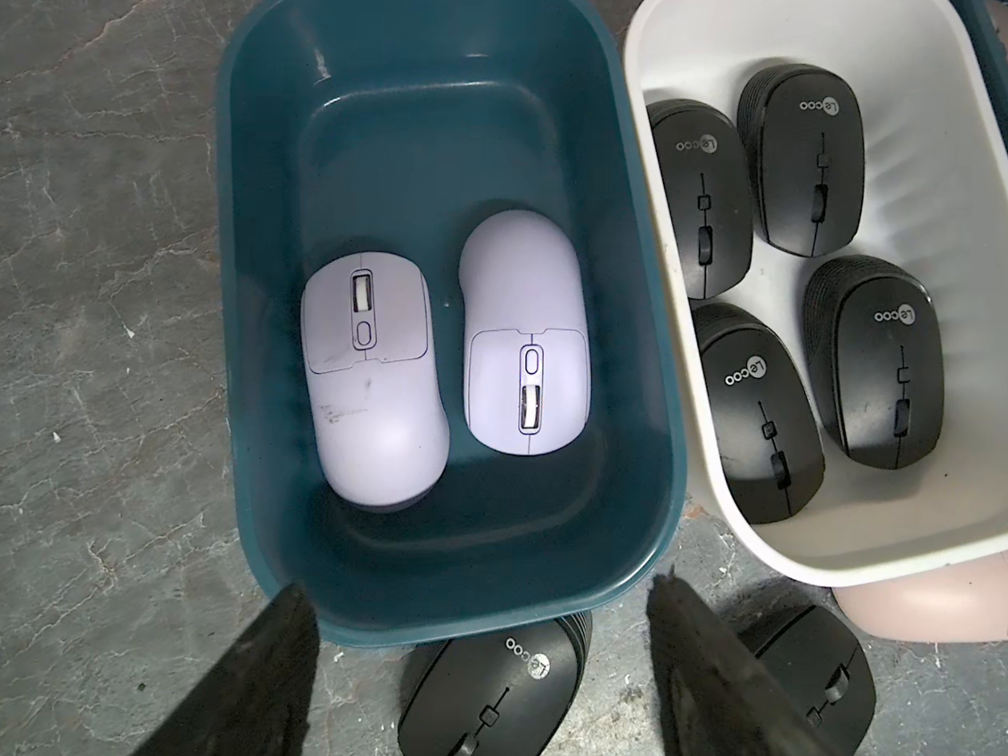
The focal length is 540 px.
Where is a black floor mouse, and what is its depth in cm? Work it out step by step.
Pixel: (499, 683)
Edges: (434, 656), (555, 731)
Size in the image = sqrt((555 - 434)**2 + (731 - 656)**2) = 142 px
Actual size ~ 5.7 cm
Depth = focal length * actual size / size in the image = 540 * 5.7 / 142 = 21.7 cm
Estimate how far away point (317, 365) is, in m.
0.229
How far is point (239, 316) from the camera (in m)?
0.198
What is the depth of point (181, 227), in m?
0.269
